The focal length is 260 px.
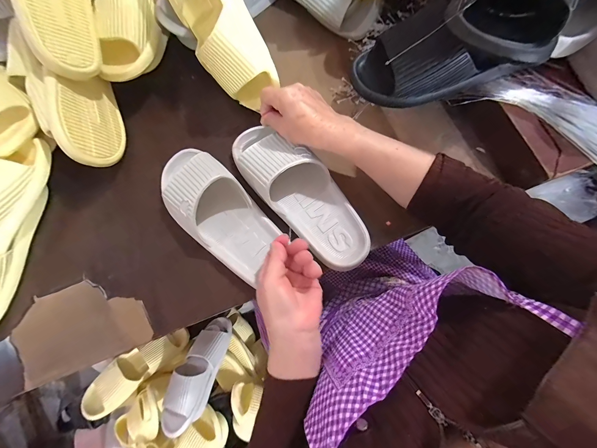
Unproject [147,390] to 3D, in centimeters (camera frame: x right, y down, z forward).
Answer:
(-40.5, 44.6, 70.9)

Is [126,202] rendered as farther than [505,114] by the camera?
Yes

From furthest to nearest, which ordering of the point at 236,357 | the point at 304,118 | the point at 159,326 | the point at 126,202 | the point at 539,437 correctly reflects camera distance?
the point at 236,357 → the point at 126,202 → the point at 159,326 → the point at 304,118 → the point at 539,437

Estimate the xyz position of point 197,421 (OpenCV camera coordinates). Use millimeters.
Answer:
(-264, 518, 692)

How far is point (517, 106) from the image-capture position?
36.6 cm

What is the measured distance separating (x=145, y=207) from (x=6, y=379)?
31.7cm

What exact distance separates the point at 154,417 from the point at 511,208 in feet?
2.90

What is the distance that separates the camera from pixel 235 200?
1.248 ft

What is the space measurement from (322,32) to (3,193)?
1.805ft

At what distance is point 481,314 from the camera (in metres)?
0.24

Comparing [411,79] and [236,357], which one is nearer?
[411,79]

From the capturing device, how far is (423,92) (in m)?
0.39

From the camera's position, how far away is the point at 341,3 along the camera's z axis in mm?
435

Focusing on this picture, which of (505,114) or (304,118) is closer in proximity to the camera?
(304,118)

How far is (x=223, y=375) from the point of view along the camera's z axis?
0.81 metres

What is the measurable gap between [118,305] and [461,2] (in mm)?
566

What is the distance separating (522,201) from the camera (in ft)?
0.90

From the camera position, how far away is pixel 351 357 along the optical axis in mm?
266

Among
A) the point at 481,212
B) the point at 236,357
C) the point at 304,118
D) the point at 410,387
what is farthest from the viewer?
the point at 236,357

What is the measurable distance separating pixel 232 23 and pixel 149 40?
16.6 cm

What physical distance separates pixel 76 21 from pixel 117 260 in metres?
0.35

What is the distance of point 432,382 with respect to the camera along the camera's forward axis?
0.21 metres

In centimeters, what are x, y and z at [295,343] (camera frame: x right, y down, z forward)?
(-0.3, 12.7, 28.0)
